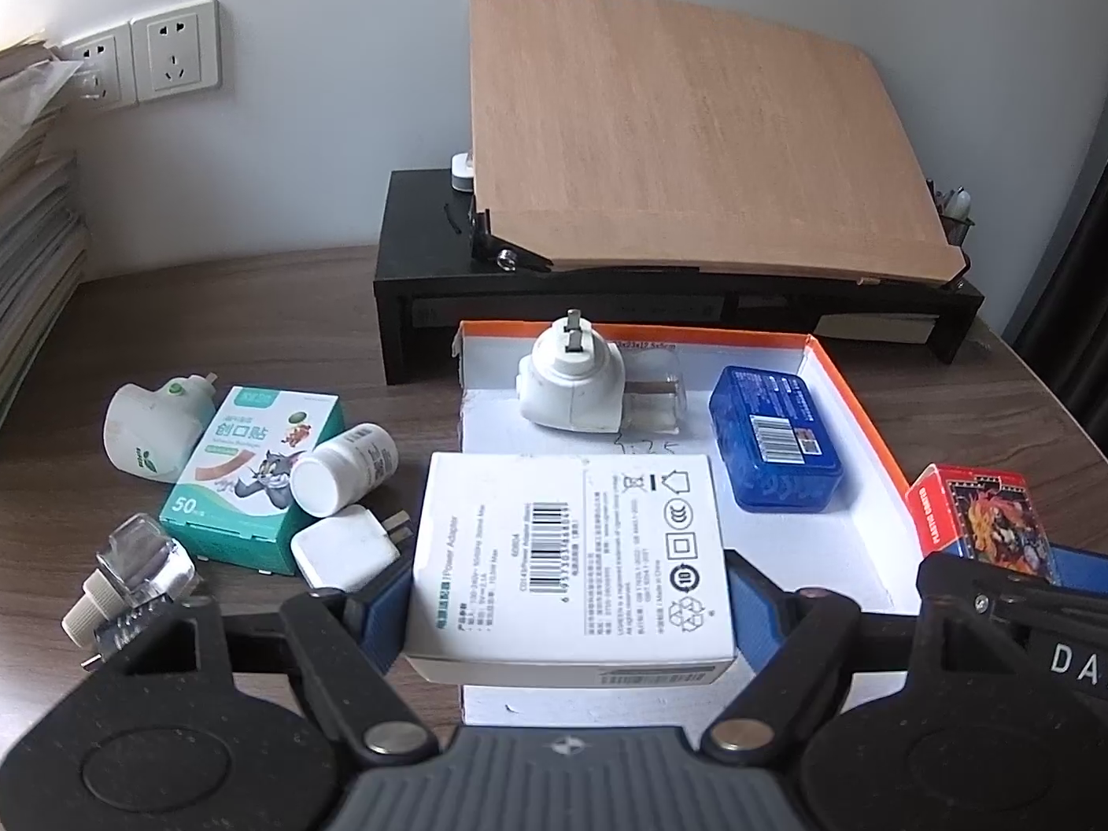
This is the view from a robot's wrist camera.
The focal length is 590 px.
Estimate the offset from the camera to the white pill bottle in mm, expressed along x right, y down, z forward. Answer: (-103, 17, 249)
